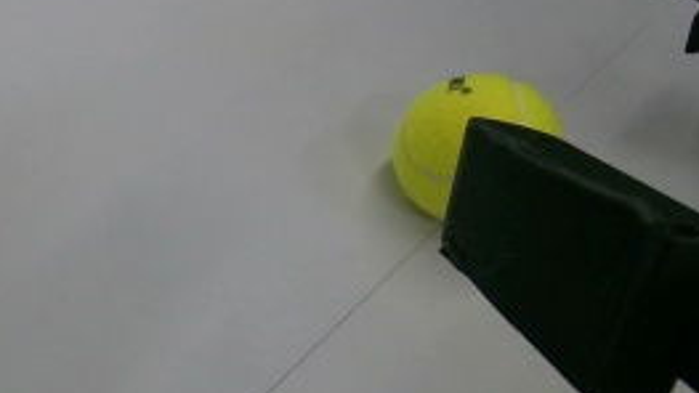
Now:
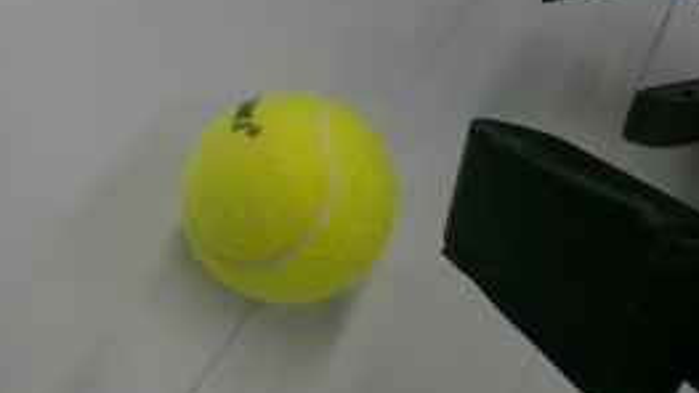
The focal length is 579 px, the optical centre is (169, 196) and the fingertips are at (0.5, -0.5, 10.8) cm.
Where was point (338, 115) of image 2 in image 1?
[528, 90]
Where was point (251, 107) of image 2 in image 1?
[461, 78]
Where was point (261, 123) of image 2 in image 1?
[472, 86]
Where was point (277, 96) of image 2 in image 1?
[481, 74]
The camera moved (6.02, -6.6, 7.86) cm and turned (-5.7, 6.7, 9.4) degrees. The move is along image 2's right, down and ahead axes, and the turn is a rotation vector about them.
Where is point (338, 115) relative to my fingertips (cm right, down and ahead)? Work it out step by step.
In image 1: (528, 90)
Lens distortion: small
Corrected for the turn = (528, 90) rotated by (5.7, -6.7, -9.4) degrees = (423, -13)
Disparity in y = -13 - 115 = -128 px
Pixels from centre = -13 - 196 = -209 px
Depth = (focal length · move down - pixels from centre · move ahead) / disparity = (579 · (-6.6) - (-209) · 7.86) / (-128) = (-3821.4 - (-1642.74)) / (-128) = -2178.66 / (-128) = 17.0 cm
Right of the camera = (x - centre x) · depth / focal length = (338 - 169) · 17.0 / 579 = 5.0 cm
Down from the camera = (y - centre y) · depth / focal length = (115 - 196) · 17.0 / 579 = -2.4 cm
Offset = (right, down, depth) - fingertips = (5.0, -2.4, 17.0) - (0.5, -0.5, 10.8) = (4.5, -1.9, 6.2) cm
Between the fingers? no
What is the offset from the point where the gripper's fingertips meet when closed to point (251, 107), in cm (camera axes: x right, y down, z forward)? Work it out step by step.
In image 1: (461, 78)
Lens distortion: small
Corrected for the turn = (461, 78) rotated by (5.7, -6.7, -9.4) degrees = (361, -16)
Disparity in y = -16 - 107 = -123 px
Pixels from centre = -16 - 196 = -212 px
Depth = (focal length · move down - pixels from centre · move ahead) / disparity = (579 · (-6.6) - (-212) · 7.86) / (-123) = (-3821.4 - (-1666.32)) / (-123) = -2155.08 / (-123) = 17.5 cm
Right of the camera = (x - centre x) · depth / focal length = (251 - 169) · 17.5 / 579 = 2.5 cm
Down from the camera = (y - centre y) · depth / focal length = (107 - 196) · 17.5 / 579 = -2.7 cm
Offset = (right, down, depth) - fingertips = (2.5, -2.7, 17.5) - (0.5, -0.5, 10.8) = (2.0, -2.2, 6.7) cm
Between the fingers? no
